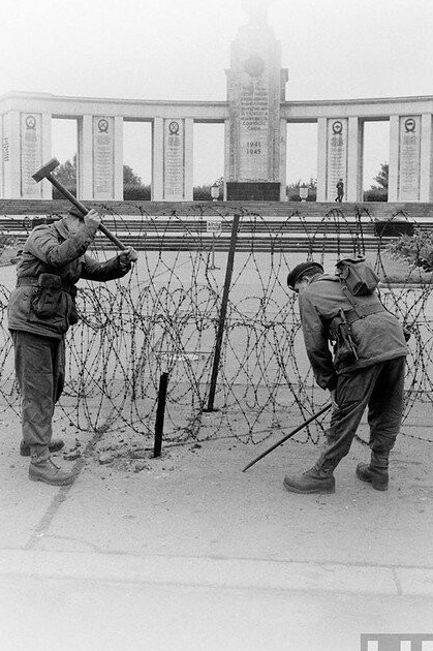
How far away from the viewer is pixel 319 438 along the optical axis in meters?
6.67

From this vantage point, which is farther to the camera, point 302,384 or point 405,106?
point 405,106

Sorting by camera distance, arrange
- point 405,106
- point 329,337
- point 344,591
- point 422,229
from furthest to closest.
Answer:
1. point 405,106
2. point 422,229
3. point 329,337
4. point 344,591

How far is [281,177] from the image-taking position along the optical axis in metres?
45.6

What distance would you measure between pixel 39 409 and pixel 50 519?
0.89 m

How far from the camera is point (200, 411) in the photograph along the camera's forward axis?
6.44 metres

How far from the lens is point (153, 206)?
130 ft

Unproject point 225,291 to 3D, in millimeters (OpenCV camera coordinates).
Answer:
(81, -292, 7217)

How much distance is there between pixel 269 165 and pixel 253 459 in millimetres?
40101

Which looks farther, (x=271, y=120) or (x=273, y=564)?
(x=271, y=120)

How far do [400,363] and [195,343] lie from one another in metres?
5.72

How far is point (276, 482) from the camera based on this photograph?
18.4 ft

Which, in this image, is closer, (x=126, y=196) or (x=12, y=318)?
(x=12, y=318)

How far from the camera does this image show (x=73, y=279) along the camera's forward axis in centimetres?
561

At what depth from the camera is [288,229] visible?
98.2ft

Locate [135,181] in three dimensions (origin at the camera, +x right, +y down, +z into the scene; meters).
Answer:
(-7.40, -13.23, 75.78)

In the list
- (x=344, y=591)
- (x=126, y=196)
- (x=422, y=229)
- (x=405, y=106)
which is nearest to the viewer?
(x=344, y=591)

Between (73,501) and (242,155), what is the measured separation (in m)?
41.3

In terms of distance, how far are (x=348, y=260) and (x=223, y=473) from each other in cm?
172

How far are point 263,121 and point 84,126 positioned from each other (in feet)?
32.3

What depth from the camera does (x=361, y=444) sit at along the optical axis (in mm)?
6459

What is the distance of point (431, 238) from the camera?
21.1 metres

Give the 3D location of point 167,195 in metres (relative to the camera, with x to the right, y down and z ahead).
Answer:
(-2.69, -7.19, 45.81)
